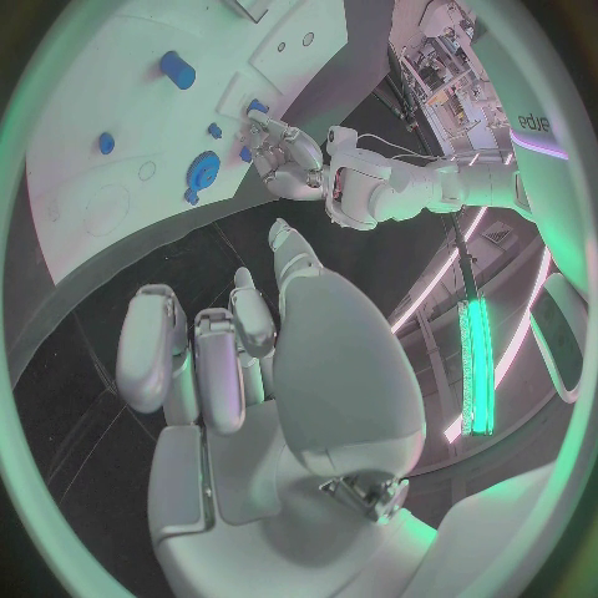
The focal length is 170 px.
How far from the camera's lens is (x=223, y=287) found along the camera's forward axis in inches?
33.06

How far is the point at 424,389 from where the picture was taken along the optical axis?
2.136m

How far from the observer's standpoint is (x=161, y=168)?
15.2 centimetres

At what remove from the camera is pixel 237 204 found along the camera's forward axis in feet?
1.502

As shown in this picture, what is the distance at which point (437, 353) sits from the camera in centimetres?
179.9

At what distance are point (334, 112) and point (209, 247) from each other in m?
0.726

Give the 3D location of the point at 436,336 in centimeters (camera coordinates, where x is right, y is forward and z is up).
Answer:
(246.3, 222.8, -52.5)

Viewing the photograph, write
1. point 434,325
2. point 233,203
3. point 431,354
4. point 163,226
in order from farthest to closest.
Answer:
point 434,325 > point 431,354 > point 233,203 > point 163,226

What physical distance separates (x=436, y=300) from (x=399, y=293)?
2.428 m

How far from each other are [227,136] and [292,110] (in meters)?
0.165

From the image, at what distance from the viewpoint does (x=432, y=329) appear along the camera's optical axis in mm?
2350

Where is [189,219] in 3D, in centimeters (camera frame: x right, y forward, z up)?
(-22.0, 30.5, 13.5)

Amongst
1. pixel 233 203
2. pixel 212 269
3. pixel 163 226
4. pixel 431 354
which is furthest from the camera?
pixel 431 354

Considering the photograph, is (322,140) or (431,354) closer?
(322,140)

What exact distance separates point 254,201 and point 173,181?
39.5 centimetres

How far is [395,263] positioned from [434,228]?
1.484 feet

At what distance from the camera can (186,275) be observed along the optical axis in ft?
2.223

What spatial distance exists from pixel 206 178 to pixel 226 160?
0.064m

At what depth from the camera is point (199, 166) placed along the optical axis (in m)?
0.200

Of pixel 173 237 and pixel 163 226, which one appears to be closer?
pixel 163 226

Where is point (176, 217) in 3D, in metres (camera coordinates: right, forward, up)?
(-0.219, 0.256, 0.122)

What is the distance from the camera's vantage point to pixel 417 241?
102.8 centimetres

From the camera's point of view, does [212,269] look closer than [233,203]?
No
